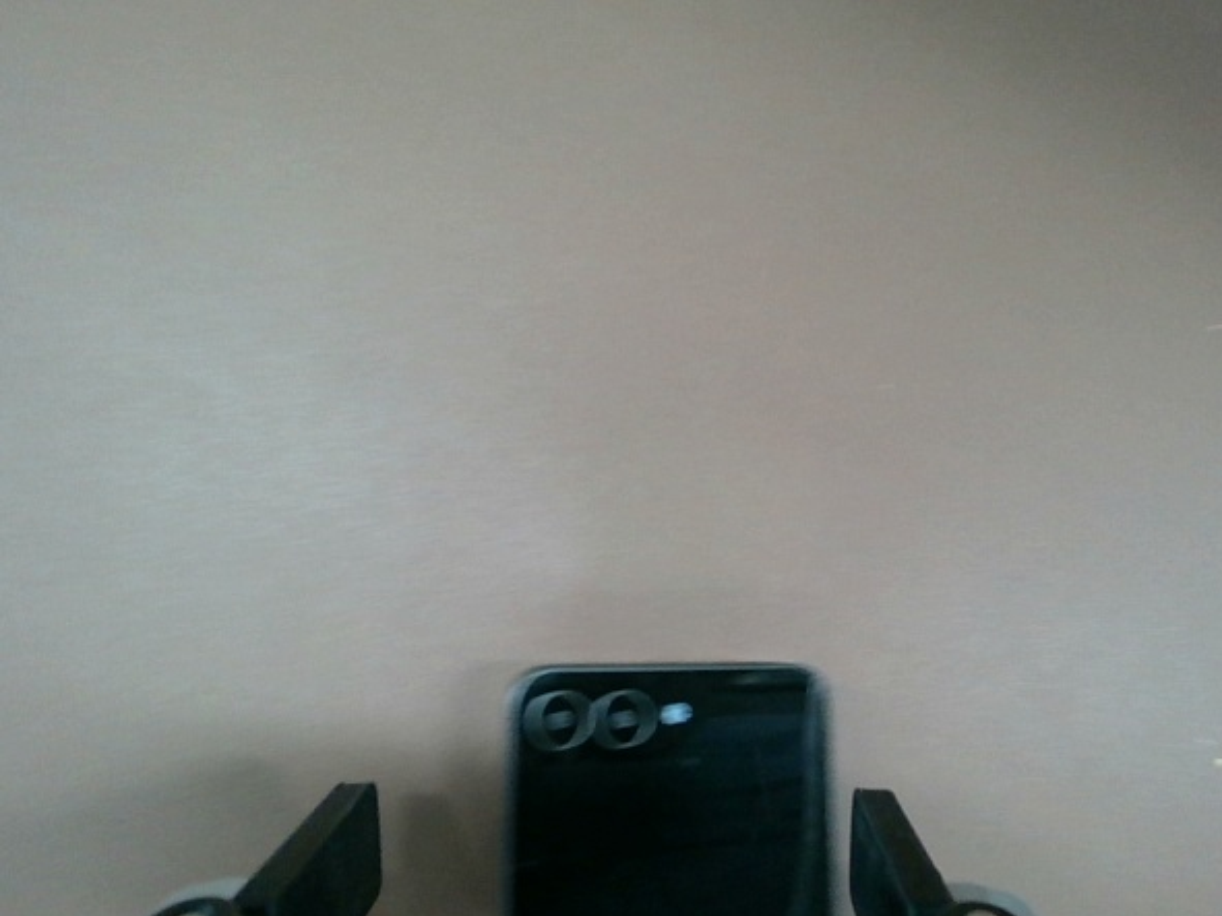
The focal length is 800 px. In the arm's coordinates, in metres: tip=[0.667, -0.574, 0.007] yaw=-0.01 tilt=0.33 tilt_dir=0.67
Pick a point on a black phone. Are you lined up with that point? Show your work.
Black phone: pixel (668, 865)
Going straight down, the gripper lands at: (617, 806)
Error right in the image: about 0.010 m
Error up in the image: about -0.012 m
Image right, in the arm's axes = (cos(yaw), sin(yaw)) = (cos(-0.01), sin(-0.01)) = (1.000, -0.010)
Image up, in the arm's axes = (-sin(yaw), cos(yaw)) = (0.010, 1.000)
Move = error right * image right + error up * image up = 0.010 * (1.000, -0.010) + (-0.012) * (0.010, 1.000) = (0.010, -0.012) m
Goal = tip + move = (0.667, -0.574) + (0.010, -0.012) = (0.677, -0.586) m
Length of the move = sqrt(0.010^2 + (-0.012)^2) = 0.016 m
Lined up (within 0.02 m)? 0.016 < 0.02, so yes
